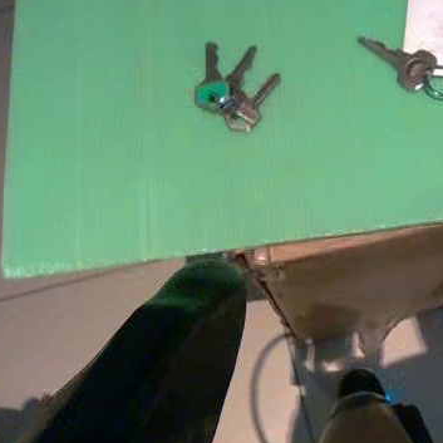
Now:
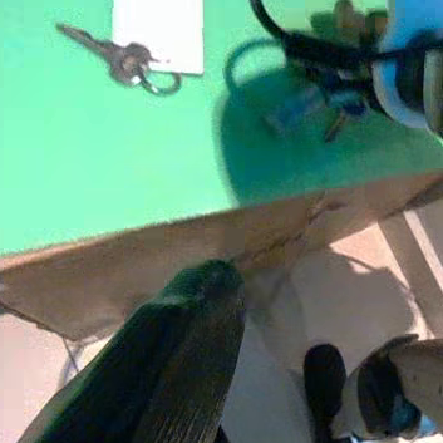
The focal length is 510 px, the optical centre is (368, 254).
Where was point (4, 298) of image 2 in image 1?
[275, 288]
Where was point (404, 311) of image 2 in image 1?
out of view
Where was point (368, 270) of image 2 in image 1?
out of view
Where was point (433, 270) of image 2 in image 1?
out of view
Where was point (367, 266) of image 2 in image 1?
out of view
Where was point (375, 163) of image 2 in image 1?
out of view
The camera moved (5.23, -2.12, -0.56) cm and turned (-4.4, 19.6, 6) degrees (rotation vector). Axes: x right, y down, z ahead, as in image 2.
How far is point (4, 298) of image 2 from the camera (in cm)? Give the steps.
In image 1: (275, 288)
Lens distortion: small
With the camera's turn undone = (275, 288) rotated by (4.4, -19.6, -6) degrees = (78, 271)
Parallax in x = 78 − 4 = 74 px
Pixels from centre = 78 − 368 = -290 px
Depth = (focal length × move right − pixels from centre × move ahead) ÷ parallax = (510 × 5.23 − (-290) × (-0.56)) ÷ 74 = (2667.3 − 162.4) ÷ 74 = 2504.9 ÷ 74 = 33.9 cm
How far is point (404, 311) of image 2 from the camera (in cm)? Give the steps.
In image 1: out of view, so can't triangulate
Depth ≈ 85.6 cm
